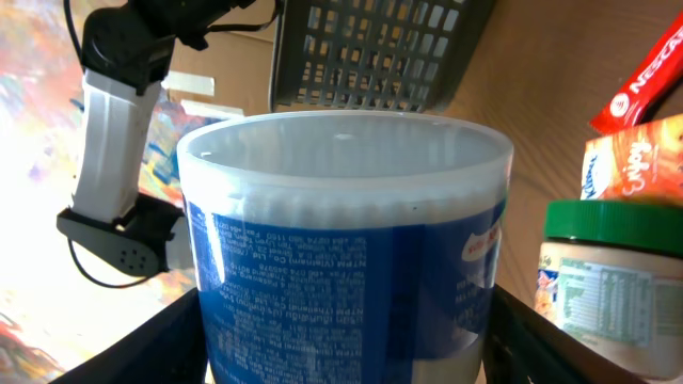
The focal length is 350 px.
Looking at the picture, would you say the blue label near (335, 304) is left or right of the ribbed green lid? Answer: left
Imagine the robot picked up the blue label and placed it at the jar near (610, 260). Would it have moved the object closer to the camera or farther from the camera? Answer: farther
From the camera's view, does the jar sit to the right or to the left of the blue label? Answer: right
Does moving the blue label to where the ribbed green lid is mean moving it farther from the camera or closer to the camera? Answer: farther
